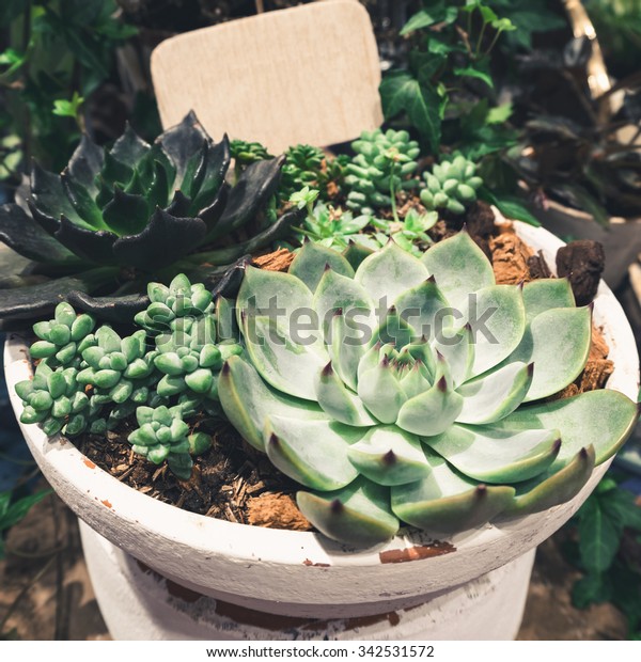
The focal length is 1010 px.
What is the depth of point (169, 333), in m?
0.375
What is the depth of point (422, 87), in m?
0.485
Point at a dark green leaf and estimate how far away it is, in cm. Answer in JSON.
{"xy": [253, 241], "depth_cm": 41.2}
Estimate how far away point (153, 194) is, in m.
0.395
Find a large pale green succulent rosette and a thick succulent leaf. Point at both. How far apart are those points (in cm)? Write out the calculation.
Large pale green succulent rosette: pixel (418, 389), depth ≈ 35.1 cm
Thick succulent leaf: pixel (581, 423), depth ≈ 36.0 cm
Difference in the image plane ≈ 6.1 cm
Depth difference = 36.0 - 35.1 = 0.9 cm
Straight-line distance = sqrt(difference in the image plane^2 + depth difference^2) = sqrt(6.1^2 + 0.9^2) = 6.2 cm
